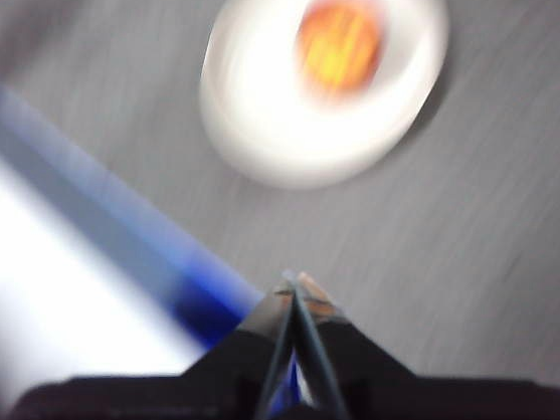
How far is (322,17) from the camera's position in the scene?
0.339 metres

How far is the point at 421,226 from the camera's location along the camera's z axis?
0.344 meters

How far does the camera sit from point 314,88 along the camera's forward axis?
1.193ft

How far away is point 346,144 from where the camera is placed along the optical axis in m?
0.376

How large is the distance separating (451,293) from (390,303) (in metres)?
0.044

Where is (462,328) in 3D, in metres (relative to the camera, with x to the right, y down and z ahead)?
(0.128, 0.083, 0.316)

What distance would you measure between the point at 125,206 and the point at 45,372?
14.6 centimetres

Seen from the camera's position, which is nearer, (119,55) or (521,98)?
(521,98)

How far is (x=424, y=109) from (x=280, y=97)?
12.6 cm

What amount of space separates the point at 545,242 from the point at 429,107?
138 millimetres

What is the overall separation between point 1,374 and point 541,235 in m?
0.435

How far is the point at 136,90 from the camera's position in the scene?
445 millimetres

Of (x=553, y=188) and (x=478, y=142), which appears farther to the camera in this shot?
(x=478, y=142)

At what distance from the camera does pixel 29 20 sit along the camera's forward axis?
0.507 metres

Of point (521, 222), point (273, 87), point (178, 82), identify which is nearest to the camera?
point (521, 222)

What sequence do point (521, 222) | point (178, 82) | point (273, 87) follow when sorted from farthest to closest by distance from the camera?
point (178, 82), point (273, 87), point (521, 222)

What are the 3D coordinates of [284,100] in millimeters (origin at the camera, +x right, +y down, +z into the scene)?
(4, -97, 402)

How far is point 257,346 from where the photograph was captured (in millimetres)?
90

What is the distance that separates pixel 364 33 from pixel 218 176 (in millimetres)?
167

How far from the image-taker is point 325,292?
346 millimetres

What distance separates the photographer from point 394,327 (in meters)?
0.327

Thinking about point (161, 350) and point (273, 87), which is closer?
point (161, 350)

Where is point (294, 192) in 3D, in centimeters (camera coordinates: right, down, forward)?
(1.2, -1.5, 37.7)
